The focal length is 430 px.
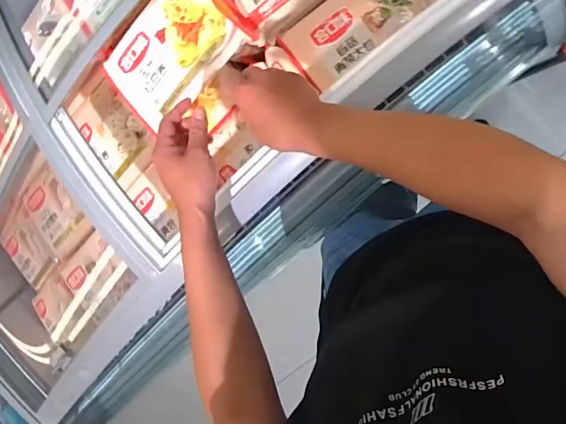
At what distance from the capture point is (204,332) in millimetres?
457

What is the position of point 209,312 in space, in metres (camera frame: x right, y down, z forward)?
(-0.086, 0.108, 0.457)

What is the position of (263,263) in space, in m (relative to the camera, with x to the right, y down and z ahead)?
(-0.038, 0.090, 0.761)

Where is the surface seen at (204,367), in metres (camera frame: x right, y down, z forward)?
(-0.098, 0.169, 0.451)

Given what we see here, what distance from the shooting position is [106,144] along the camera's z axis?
2.872 feet

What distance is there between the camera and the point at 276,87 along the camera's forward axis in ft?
1.412

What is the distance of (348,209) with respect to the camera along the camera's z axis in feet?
2.357

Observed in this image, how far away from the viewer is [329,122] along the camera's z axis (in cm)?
39.2

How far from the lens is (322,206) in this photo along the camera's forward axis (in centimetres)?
74.4

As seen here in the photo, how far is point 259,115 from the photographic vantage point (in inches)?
17.41

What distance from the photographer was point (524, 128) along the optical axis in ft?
4.299

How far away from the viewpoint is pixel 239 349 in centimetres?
44.5

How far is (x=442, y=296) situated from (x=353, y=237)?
0.304m
